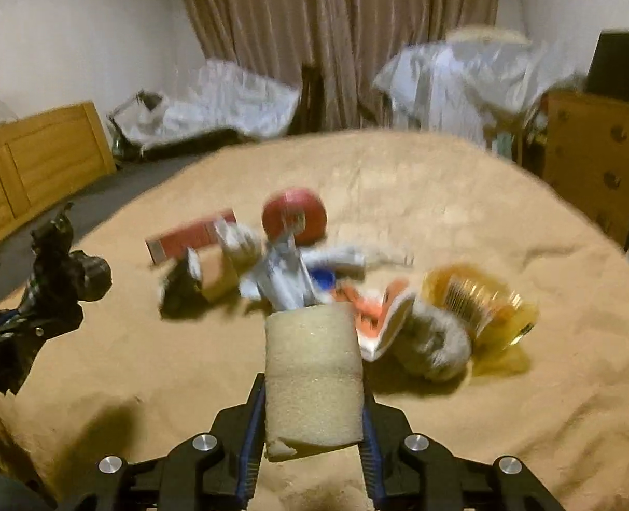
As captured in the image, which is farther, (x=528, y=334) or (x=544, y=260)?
(x=544, y=260)

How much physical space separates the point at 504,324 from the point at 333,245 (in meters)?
0.23

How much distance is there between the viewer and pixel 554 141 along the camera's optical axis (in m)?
1.23

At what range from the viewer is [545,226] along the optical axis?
37.4cm

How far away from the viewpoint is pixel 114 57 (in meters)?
1.55

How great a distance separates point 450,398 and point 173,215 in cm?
60.1

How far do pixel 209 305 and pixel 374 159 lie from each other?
2.115ft

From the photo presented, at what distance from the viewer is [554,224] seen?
0.38 meters

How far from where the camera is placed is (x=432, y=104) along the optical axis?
168.9 cm

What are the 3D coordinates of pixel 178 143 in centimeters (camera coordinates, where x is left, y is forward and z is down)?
(76.9, 162.2, -66.4)

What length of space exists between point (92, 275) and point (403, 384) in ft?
0.68

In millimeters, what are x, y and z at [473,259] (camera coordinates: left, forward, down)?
(-174, 319, 0)

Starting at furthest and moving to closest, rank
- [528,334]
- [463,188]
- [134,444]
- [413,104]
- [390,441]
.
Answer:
[413,104]
[463,188]
[528,334]
[134,444]
[390,441]

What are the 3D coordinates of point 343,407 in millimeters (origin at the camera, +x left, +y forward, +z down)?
(-8, 84, 44)

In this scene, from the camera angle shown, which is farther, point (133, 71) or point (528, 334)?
point (133, 71)

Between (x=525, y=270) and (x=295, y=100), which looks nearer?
(x=525, y=270)

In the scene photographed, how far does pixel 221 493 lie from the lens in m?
0.05

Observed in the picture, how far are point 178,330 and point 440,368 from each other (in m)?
0.23

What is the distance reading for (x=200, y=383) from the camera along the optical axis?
213mm

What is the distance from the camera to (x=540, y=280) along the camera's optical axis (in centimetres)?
26.8

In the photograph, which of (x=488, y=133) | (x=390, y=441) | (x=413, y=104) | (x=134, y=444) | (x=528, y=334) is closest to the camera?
(x=390, y=441)

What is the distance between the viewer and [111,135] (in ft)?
5.47

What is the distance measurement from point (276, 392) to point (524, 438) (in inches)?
6.37
